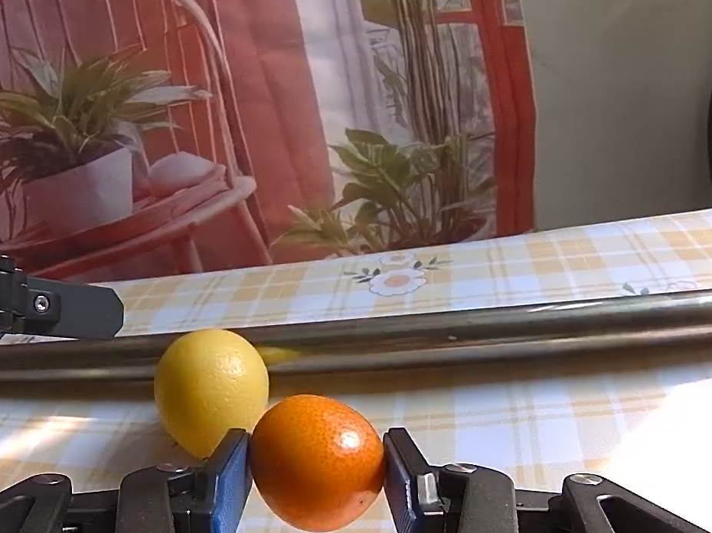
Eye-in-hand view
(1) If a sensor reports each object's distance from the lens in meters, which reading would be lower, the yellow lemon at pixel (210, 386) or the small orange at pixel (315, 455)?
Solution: the small orange
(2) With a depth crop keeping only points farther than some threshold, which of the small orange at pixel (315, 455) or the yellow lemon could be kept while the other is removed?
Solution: the yellow lemon
